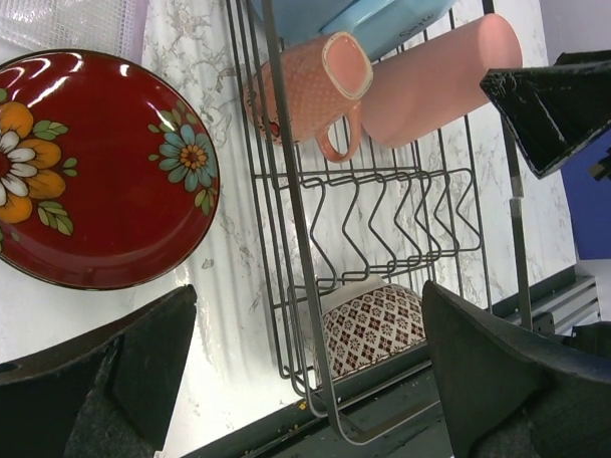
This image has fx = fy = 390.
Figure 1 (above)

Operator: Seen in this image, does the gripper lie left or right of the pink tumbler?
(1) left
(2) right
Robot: (1) left
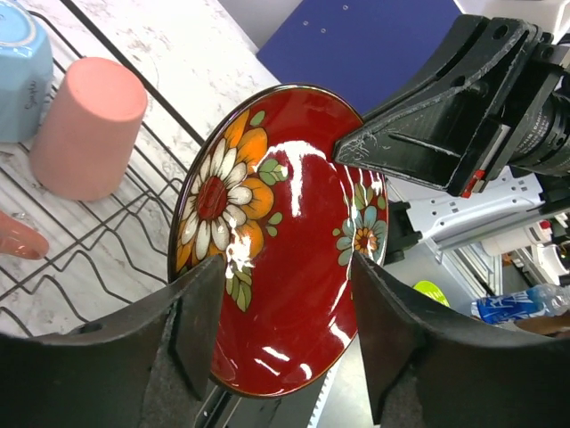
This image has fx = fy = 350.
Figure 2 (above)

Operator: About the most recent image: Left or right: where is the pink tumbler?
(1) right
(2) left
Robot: (2) left
